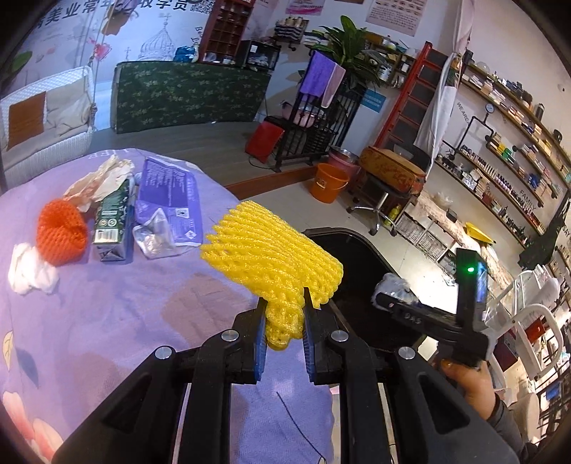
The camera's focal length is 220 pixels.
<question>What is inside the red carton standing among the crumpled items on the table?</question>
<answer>The carton is green, not red.</answer>
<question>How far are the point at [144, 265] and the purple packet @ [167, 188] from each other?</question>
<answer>About 0.4 feet.</answer>
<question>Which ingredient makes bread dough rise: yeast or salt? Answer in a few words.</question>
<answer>Yeast makes it rise.</answer>
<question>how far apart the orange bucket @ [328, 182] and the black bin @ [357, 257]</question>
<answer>About 4.4 feet.</answer>
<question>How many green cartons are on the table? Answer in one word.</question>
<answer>One</answer>
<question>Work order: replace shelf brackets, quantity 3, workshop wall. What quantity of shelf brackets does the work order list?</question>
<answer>The work order lists 3 shelf brackets.</answer>
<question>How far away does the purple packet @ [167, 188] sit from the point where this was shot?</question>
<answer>About 0.9 feet.</answer>
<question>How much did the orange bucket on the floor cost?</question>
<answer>Can't tell from the photo.</answer>
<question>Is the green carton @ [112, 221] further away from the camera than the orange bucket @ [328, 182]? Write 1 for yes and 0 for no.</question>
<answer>0</answer>
